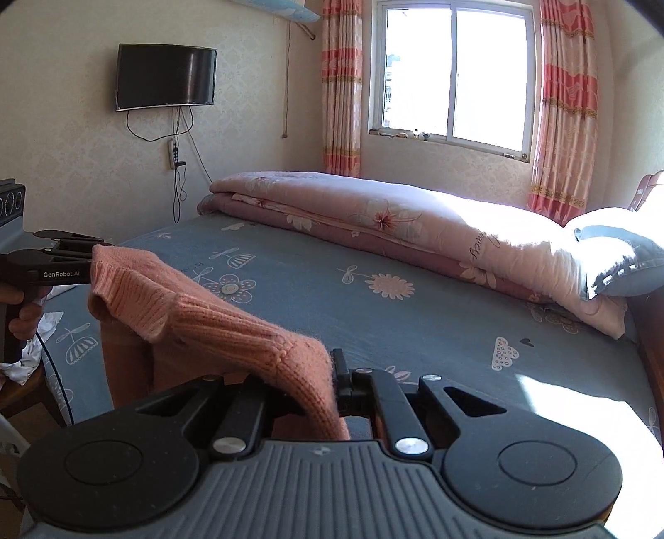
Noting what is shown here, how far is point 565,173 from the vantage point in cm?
157.5

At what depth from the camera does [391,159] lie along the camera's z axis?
8.102ft

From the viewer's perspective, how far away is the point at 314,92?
2.515 metres

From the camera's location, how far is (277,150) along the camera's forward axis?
2.595 m

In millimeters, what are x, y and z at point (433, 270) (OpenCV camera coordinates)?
(376, -51, 1000)

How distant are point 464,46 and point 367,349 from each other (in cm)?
259.5

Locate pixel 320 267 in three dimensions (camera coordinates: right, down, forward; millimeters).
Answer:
(-4, -59, 1010)

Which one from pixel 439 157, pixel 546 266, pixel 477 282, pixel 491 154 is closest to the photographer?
pixel 546 266

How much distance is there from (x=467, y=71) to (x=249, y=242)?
2.253m

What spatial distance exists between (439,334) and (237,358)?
0.702 meters

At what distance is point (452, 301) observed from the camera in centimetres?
84.8

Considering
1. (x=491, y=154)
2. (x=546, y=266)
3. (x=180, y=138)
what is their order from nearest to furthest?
(x=546, y=266) → (x=180, y=138) → (x=491, y=154)

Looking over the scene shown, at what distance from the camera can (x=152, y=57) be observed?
1.266 m

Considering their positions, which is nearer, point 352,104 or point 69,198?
point 69,198

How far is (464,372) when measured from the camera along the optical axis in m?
0.593

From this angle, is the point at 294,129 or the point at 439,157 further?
the point at 294,129

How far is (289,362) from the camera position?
3.52 inches

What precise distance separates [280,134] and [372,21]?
4.644ft

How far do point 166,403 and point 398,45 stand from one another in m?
3.024

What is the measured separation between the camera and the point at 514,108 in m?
1.782

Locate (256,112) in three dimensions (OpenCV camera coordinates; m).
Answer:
(-0.536, -1.425, 2.231)

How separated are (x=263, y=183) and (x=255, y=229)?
0.748ft
